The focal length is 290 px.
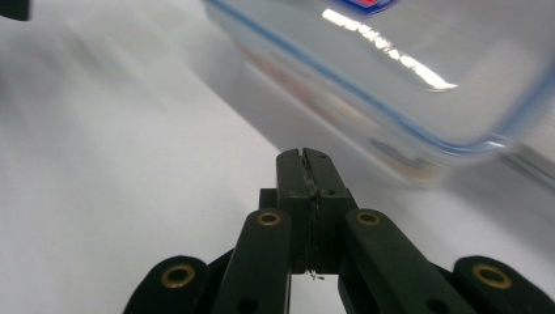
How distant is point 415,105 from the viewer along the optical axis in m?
0.194

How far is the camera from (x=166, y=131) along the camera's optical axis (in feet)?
0.654

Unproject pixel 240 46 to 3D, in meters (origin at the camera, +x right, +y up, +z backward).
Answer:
(-0.032, 0.095, -0.245)

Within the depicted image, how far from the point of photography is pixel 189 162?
7.28 inches

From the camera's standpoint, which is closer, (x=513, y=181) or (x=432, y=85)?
(x=513, y=181)

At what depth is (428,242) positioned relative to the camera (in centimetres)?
15.2

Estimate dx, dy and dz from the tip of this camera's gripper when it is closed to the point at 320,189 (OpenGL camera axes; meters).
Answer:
(0.004, -0.003, 0.031)

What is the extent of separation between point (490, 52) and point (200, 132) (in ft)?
0.730

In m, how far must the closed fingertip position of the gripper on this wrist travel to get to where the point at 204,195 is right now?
0.082

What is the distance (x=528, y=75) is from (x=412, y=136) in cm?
10.1

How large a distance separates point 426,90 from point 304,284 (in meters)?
0.154

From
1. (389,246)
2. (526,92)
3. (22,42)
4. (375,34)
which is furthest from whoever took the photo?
(22,42)

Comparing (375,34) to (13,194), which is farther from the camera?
(375,34)

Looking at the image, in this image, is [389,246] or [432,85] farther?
[432,85]

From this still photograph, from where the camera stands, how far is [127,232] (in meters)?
0.163

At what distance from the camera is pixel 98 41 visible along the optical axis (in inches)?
10.09

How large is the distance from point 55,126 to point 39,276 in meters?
0.108

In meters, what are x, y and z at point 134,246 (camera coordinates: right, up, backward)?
(-0.080, -0.051, -0.159)

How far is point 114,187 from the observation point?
0.178 metres

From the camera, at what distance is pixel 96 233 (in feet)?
0.537

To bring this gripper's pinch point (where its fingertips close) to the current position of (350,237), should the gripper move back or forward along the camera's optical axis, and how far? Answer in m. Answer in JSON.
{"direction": "back", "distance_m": 0.044}

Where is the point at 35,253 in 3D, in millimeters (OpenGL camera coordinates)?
(-136, -55, -159)

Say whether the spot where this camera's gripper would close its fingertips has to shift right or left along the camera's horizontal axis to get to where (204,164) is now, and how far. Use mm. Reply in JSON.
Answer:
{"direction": "left", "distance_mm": 55}

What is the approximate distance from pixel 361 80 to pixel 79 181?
0.205 m

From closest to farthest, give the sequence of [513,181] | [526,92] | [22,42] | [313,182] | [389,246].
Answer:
[389,246] → [313,182] → [513,181] → [526,92] → [22,42]

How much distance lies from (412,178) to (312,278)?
85 mm

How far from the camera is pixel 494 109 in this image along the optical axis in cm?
18.8
